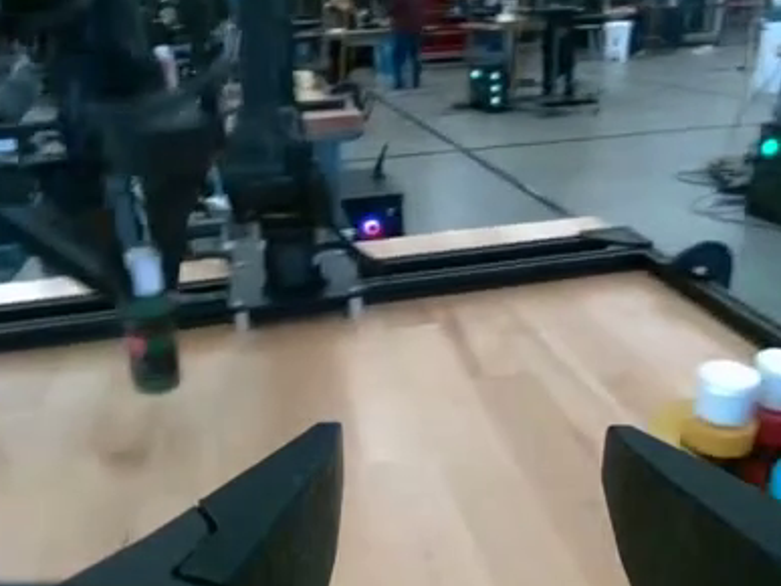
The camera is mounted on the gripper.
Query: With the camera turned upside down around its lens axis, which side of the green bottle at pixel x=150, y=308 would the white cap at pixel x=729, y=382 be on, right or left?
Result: left
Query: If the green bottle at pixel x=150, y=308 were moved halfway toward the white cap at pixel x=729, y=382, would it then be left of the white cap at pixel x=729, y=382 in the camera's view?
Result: yes
